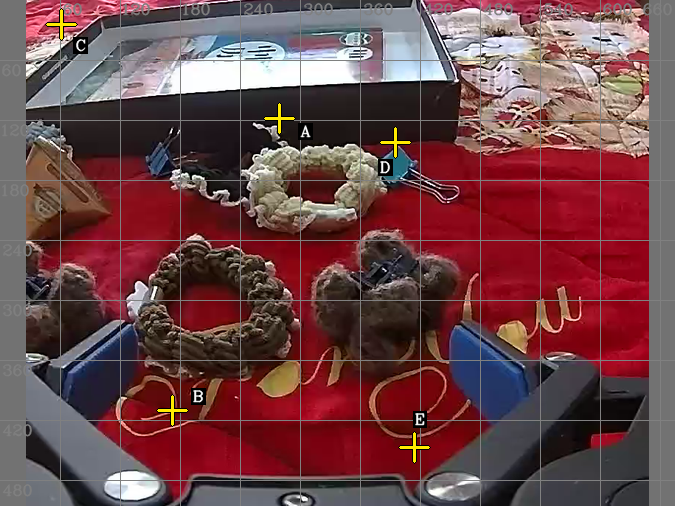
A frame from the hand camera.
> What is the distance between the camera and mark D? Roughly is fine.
33 centimetres
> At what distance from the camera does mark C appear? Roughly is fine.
61 centimetres
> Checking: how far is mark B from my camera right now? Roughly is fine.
19 centimetres
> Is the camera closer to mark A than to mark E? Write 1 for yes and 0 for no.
0
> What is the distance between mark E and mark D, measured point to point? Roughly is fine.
20 centimetres
